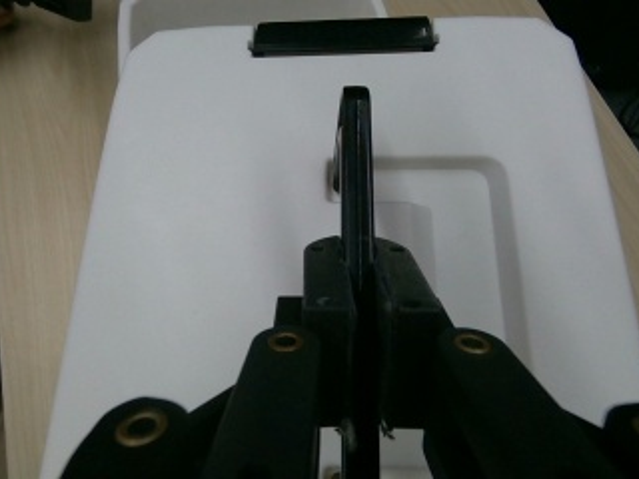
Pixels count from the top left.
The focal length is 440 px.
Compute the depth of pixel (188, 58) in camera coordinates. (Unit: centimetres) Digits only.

19.2

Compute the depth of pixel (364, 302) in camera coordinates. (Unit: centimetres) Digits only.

9.1

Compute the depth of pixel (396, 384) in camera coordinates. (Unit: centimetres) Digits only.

7.6

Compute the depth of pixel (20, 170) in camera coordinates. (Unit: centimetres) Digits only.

37.0

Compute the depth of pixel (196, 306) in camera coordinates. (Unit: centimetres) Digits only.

15.6

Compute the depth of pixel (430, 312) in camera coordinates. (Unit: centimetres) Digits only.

7.4

